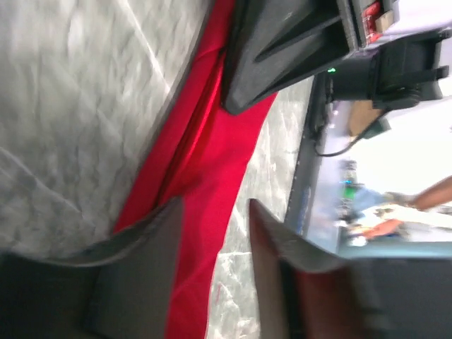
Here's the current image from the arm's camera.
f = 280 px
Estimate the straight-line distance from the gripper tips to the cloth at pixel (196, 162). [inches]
1.1 inches
